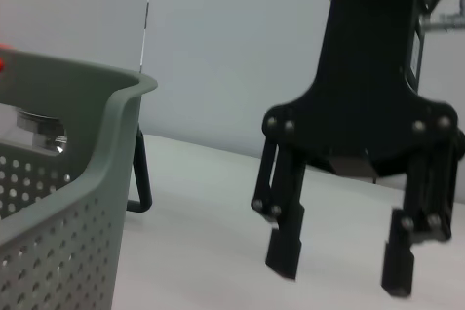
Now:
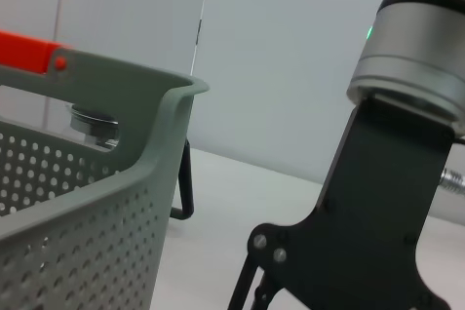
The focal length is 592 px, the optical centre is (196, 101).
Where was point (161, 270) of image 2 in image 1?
[121, 267]
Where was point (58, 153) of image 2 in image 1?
[3, 160]
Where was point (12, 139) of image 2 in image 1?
out of view
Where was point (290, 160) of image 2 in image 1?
[245, 140]
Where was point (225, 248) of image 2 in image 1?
[185, 237]
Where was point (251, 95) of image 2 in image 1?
[204, 77]
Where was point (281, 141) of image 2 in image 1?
[235, 122]
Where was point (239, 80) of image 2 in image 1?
[190, 63]
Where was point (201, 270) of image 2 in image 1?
[162, 263]
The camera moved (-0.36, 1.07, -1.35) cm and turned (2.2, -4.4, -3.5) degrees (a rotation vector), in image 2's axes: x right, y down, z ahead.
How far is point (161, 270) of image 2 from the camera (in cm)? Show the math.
Match in image 1: (121, 267)
Lens distortion: small
Without the rotation = (121, 267) rotated by (-2.2, 4.4, 3.5) degrees = (156, 287)
Parallax in y = 287 − 270 = 17 px
Pixels from centre = 287 − 101 = 186 px
Depth = (focal length × move down − pixels from centre × move ahead) ÷ parallax = (592 × 1.07 − 186 × (-1.35)) ÷ 17 = (633.44 − (-251.1)) ÷ 17 = 884.54 ÷ 17 = 52.0 cm
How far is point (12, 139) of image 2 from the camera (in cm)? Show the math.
Match in image 1: out of view, so can't triangulate
Depth by eye ≈ 42.9 cm
